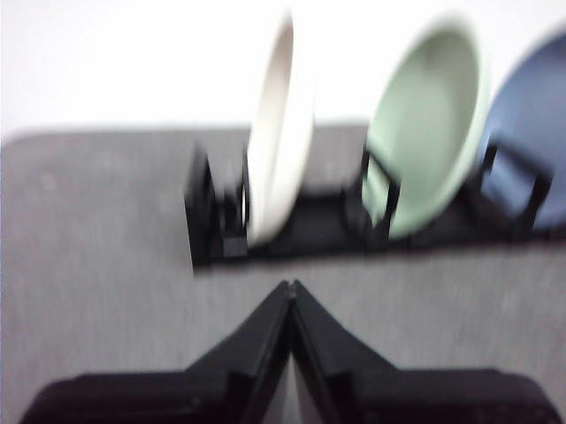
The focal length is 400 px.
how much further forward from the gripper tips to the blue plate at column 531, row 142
Roughly 348 mm ahead of the tips.
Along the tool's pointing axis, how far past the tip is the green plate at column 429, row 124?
About 301 mm, forward only.
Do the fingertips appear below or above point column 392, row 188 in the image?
In the image, the fingertips are below point column 392, row 188.
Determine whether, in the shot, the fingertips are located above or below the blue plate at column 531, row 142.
In the shot, the fingertips are below the blue plate at column 531, row 142.
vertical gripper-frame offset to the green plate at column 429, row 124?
A correction of 13 mm up.
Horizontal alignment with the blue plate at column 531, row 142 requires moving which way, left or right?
Going by the photo, right.
